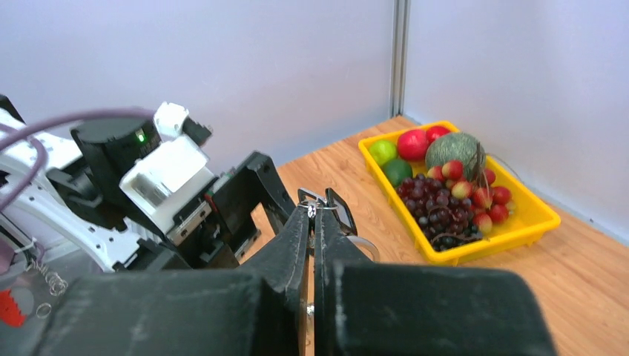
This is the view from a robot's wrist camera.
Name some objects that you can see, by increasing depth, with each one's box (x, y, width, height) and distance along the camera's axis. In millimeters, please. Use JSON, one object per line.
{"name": "dark purple grape bunch", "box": [396, 174, 86, 77], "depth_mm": 553}
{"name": "red apple", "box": [451, 181, 22, 19], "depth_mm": 587}
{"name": "red apple", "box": [472, 188, 21, 21], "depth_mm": 589}
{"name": "red apple", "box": [472, 213, 21, 21], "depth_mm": 589}
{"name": "yellow plastic tray", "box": [358, 122, 203, 144], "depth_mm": 591}
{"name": "red apple", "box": [487, 204, 22, 21], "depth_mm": 596}
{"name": "red apple", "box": [493, 186, 19, 19], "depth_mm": 598}
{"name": "red apple", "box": [442, 160, 22, 20], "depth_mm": 603}
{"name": "red apple", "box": [427, 166, 19, 16], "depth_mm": 632}
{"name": "green melon", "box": [425, 132, 61, 48], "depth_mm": 636}
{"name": "red apple", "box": [397, 129, 32, 32], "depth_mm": 727}
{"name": "red apple", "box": [427, 125, 24, 20], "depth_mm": 759}

